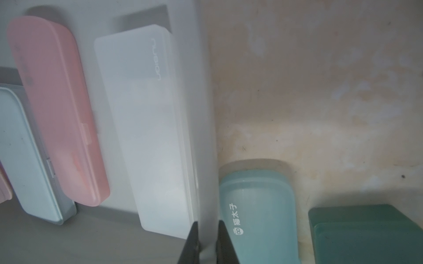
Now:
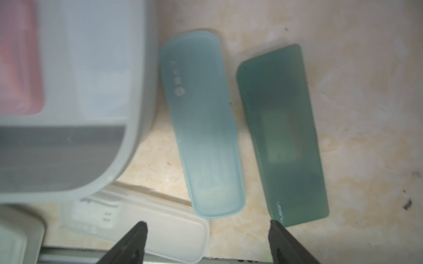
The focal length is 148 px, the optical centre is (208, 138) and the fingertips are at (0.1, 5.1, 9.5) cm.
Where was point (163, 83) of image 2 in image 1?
[222, 218]
